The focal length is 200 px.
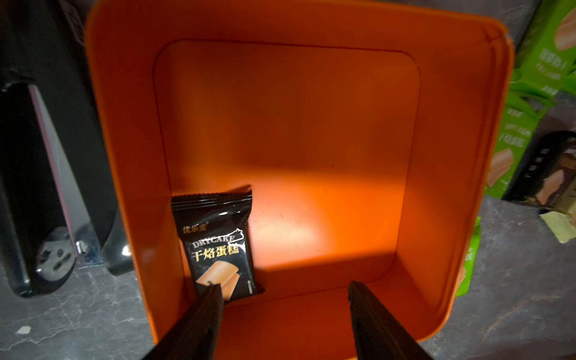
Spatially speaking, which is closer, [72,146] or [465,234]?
[72,146]

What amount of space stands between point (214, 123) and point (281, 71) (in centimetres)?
5.4

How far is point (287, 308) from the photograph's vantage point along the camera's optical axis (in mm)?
168

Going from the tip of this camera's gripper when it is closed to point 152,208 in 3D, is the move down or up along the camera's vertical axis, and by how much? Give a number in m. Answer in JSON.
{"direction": "up", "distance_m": 0.036}

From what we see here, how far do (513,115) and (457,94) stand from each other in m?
0.09

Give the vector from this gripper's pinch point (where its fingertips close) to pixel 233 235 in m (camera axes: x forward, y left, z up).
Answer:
(0.041, 0.035, 0.014)

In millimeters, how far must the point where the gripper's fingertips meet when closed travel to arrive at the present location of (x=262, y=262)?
73

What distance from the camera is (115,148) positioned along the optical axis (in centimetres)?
7.6

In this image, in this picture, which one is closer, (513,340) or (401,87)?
(401,87)

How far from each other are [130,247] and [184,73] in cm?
9.4

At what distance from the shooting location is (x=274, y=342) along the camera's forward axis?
0.14 metres

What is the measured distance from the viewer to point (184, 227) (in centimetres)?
13.4

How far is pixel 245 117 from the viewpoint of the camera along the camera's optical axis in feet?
0.44

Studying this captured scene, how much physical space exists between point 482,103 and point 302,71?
105 mm

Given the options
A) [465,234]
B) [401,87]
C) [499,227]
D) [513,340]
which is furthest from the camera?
[513,340]

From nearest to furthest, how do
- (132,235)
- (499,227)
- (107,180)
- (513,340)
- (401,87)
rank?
1. (132,235)
2. (107,180)
3. (401,87)
4. (499,227)
5. (513,340)

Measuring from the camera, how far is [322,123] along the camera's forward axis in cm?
14.6

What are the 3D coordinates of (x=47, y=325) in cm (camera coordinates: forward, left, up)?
(14.6, 17.2, -10.0)

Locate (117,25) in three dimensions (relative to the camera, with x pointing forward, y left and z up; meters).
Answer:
(0.073, 0.061, 0.052)

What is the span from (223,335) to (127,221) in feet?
0.36

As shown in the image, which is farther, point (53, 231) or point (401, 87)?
point (401, 87)

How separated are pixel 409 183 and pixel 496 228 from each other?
0.14m

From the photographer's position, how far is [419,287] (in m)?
0.17

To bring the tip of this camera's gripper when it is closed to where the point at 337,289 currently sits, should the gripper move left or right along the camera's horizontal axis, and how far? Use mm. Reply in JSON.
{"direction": "right", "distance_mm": 47}

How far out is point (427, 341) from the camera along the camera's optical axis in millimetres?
242

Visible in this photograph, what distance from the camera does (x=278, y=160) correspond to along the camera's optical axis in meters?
0.15

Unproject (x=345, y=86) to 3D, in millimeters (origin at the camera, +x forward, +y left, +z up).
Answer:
(143, -42, 61)
